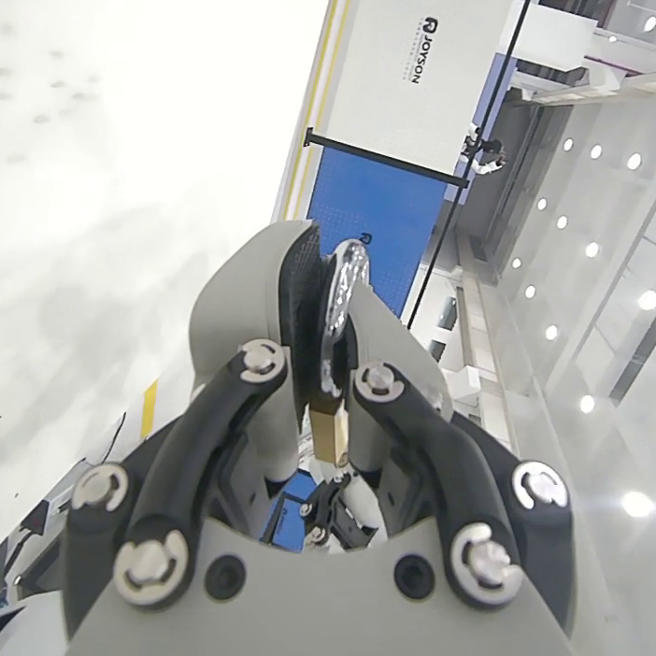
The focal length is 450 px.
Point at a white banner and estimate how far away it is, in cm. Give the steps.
Pixel: (429, 6)
Edges: (350, 26), (491, 63)
Apparent size = √((491 − 350)² + (63 − 26)²) = 146 px
True size ≈ 101.5 cm
Depth = focal length × true size ÷ apparent size = 450 × 101.5 ÷ 146 = 312.8 cm
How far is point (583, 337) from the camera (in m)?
5.279
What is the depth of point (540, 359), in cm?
602.9
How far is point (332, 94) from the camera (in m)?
3.305
